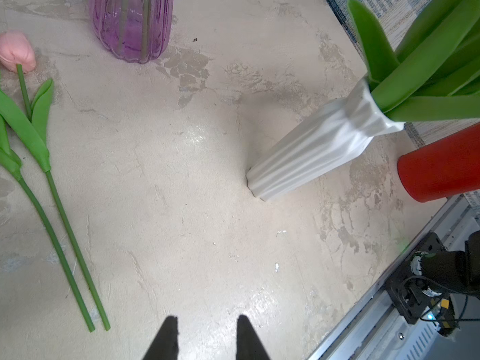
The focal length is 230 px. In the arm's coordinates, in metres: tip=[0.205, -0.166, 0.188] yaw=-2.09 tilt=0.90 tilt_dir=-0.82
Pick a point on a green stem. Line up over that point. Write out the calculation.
Green stem: at (19, 65)
Going straight down, the gripper lands at: (153, 306)
Error right in the picture ~ -0.172 m
Error up in the picture ~ 0.235 m
Picture right, in the arm's axes = (cos(yaw), sin(yaw)) = (cos(-2.09), sin(-2.09)) = (-0.496, -0.868)
Picture up, in the arm's axes = (-sin(yaw), cos(yaw)) = (0.868, -0.496)
Move = error right * picture right + error up * picture up = -0.172 * (-0.496, -0.868) + 0.235 * (0.868, -0.496) = (0.289, 0.033) m
Goal = tip + move = (0.205, -0.166) + (0.289, 0.033) = (0.494, -0.133) m
Distance to move = sqrt(0.289**2 + 0.033**2) = 0.291 m
Lined up already (within 0.02 m)? 0.291 >= 0.02, so no
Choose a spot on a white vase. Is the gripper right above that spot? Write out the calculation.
White vase: at (332, 137)
Going straight down, the gripper lands at: (153, 306)
Error right in the picture ~ 0.132 m
Error up in the picture ~ 0.139 m
Picture right, in the arm's axes = (cos(yaw), sin(yaw)) = (cos(-2.09), sin(-2.09)) = (-0.496, -0.868)
Picture up, in the arm's axes = (-sin(yaw), cos(yaw)) = (0.868, -0.496)
Move = error right * picture right + error up * picture up = 0.132 * (-0.496, -0.868) + 0.139 * (0.868, -0.496) = (0.055, -0.184) m
Goal = tip + move = (0.205, -0.166) + (0.055, -0.184) = (0.260, -0.350) m
Distance to move = sqrt(0.055**2 + (-0.184)**2) = 0.192 m
Lined up (within 0.02 m)? 0.192 >= 0.02, so no
